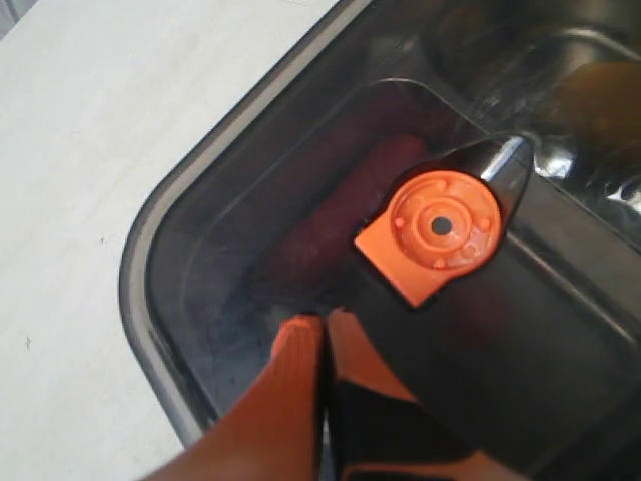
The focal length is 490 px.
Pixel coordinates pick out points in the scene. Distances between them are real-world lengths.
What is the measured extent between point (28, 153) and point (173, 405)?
0.760 feet

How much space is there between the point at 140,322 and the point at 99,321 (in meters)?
0.100

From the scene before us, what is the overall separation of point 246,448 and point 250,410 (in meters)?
0.011

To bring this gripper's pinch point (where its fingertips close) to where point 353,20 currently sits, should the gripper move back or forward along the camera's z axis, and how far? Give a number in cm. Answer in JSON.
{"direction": "forward", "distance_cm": 6.1}

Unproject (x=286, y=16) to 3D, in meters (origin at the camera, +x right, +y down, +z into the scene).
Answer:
(-0.018, -0.111, 0.275)

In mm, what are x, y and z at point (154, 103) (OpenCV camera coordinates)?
(-95, -66, 288)

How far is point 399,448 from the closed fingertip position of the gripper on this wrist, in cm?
5.5

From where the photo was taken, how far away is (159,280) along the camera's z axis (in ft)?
0.577

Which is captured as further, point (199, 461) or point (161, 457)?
point (161, 457)

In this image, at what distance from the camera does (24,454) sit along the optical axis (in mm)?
235

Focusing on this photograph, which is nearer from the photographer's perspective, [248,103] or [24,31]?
[248,103]

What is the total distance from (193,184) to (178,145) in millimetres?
100

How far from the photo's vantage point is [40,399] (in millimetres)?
243

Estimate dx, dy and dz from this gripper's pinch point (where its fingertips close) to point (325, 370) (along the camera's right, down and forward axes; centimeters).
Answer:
(-0.1, -0.1, -1.9)

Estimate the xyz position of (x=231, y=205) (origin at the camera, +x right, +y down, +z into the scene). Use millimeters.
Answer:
(-33, -4, 189)

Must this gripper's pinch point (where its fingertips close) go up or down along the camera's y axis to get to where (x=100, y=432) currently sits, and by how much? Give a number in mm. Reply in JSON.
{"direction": "down", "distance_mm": 65}

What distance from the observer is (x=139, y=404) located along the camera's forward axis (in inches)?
8.80

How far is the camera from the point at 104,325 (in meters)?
0.245

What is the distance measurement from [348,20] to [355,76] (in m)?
0.020

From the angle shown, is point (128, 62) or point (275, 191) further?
point (128, 62)

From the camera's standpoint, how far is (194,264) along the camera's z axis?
18.5cm

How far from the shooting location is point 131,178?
27.3cm

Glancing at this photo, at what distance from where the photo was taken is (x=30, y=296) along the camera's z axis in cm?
26.8

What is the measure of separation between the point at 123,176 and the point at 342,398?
23.2 cm

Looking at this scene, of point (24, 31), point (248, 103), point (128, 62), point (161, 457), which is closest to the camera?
point (248, 103)

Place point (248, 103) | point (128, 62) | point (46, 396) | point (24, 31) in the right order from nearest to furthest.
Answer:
point (248, 103)
point (46, 396)
point (128, 62)
point (24, 31)

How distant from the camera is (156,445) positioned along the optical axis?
0.214 m
